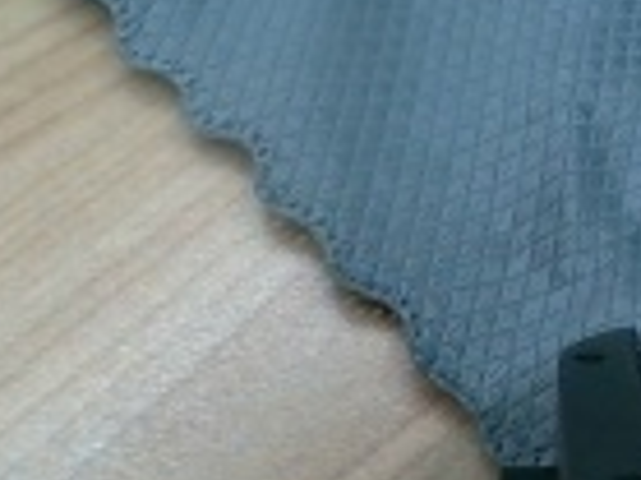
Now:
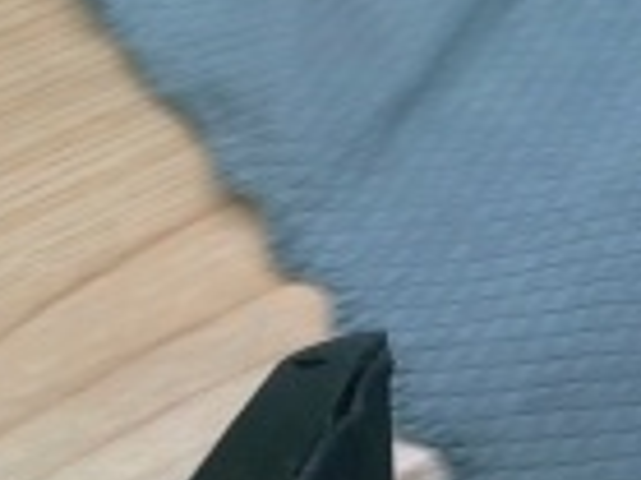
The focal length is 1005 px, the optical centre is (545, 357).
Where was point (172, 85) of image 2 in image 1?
out of view
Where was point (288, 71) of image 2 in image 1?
out of view
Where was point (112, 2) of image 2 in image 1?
out of view
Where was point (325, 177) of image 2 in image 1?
out of view
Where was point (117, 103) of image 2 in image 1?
out of view
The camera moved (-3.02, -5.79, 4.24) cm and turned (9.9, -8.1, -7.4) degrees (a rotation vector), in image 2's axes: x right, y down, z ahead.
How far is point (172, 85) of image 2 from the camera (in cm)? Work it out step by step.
Same point in image 1: out of view, so can't triangulate
Depth: about 14.0 cm
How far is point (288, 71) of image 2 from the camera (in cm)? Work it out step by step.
Same point in image 1: out of view, so can't triangulate
Depth: about 14.2 cm
